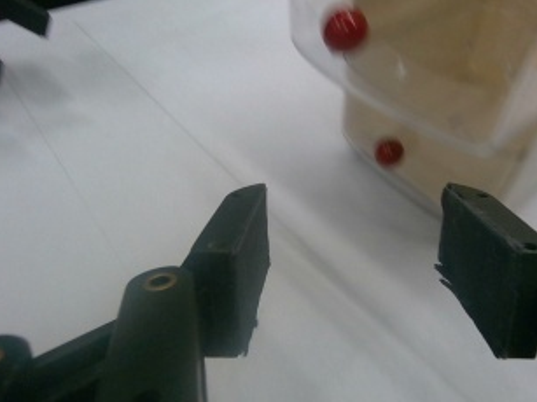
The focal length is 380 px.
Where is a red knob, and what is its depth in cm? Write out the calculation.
Location: (345, 27)
Endpoints: (324, 30), (366, 30)
Span in the image = 366 − 324 = 42 px
Real span ≈ 1.5 cm
Distance from the camera = focal length × real span / span in the image = 380 × 1.5 / 42 = 13.6 cm
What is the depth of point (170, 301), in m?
0.06
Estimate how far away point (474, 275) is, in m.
0.09
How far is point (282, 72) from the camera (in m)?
0.38
